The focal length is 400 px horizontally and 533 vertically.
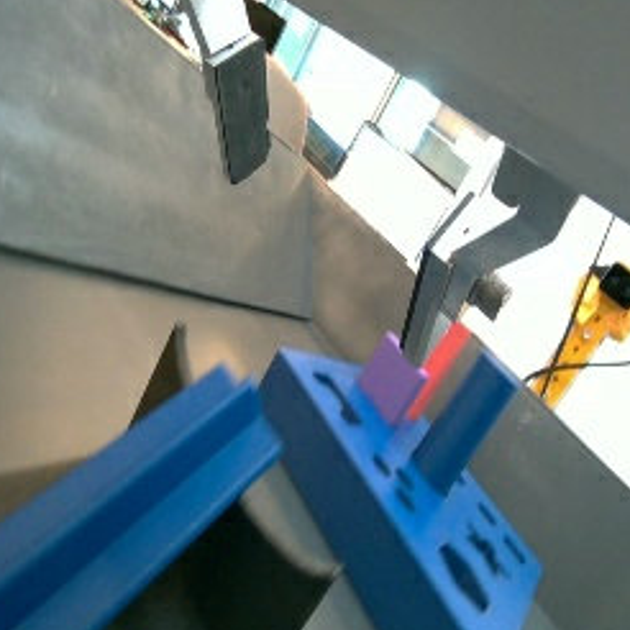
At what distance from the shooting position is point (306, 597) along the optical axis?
15.9 cm

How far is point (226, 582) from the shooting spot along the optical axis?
7.00 inches

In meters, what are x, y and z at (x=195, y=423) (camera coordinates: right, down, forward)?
(-0.045, 0.031, 0.149)

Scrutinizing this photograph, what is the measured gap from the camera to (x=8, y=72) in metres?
0.285

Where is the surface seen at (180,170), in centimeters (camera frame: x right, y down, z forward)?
(-14.5, -11.7, 42.6)

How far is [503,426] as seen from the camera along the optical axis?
20.76 inches

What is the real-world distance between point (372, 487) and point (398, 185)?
5.770ft

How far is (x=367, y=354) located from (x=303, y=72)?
13.027ft

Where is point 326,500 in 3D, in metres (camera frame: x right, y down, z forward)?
(0.009, 0.106, 0.304)

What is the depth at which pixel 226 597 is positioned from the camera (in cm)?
17.7

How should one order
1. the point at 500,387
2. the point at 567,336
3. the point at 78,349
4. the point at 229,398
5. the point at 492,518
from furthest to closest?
the point at 567,336 → the point at 492,518 → the point at 500,387 → the point at 78,349 → the point at 229,398

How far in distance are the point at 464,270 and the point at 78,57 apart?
14.31 inches

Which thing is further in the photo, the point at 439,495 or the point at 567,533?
the point at 567,533

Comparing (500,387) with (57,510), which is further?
(500,387)

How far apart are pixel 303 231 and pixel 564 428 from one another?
16.53 inches

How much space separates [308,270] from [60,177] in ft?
1.301

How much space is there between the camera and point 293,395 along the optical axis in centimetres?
33.4

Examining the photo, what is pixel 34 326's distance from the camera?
25.0cm

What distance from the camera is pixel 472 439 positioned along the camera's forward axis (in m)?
0.350

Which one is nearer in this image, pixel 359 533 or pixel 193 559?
pixel 193 559

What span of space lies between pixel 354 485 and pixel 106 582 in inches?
7.65

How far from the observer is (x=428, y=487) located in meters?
0.357

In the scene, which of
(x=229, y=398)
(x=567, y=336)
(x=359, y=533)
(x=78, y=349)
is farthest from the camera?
(x=567, y=336)
